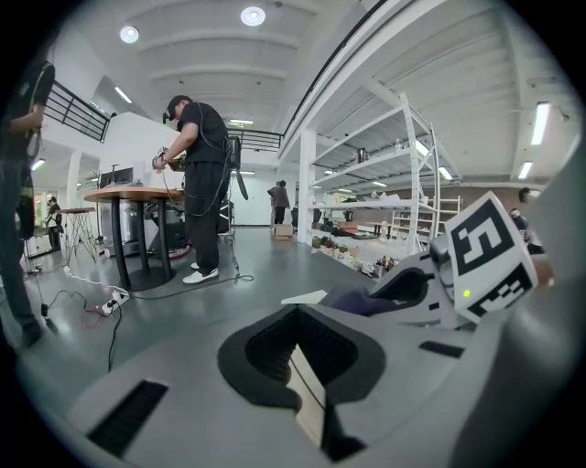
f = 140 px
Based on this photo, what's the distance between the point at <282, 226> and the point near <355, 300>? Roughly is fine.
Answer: about 2.79 m
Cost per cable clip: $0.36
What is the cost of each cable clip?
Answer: Each cable clip costs $0.36.
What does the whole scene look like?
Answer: It is a large, bright indoor space with a grey floor, metal shelving and ceiling lights, seen through a wide fisheye lens. Several people are around the room, including one standing at a table. Parts of a gripper fill the foreground.
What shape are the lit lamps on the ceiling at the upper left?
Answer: Round
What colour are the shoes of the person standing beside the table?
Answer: The shoes are white.
